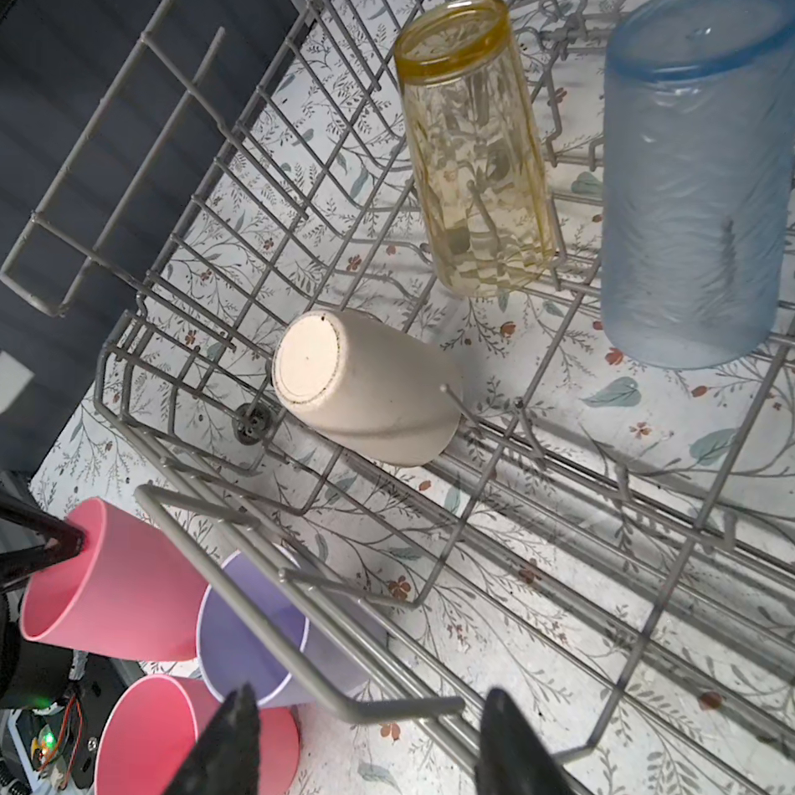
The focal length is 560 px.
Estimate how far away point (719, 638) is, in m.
0.277
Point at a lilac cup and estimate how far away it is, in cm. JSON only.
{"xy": [232, 654], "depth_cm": 32.2}
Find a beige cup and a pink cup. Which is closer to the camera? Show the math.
Beige cup: pixel (360, 379), depth ≈ 28.1 cm
Pink cup: pixel (115, 602), depth ≈ 32.5 cm
Depths: 28.1 < 32.5
Closer to the camera: beige cup
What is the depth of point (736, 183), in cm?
21.0
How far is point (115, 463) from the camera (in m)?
0.596
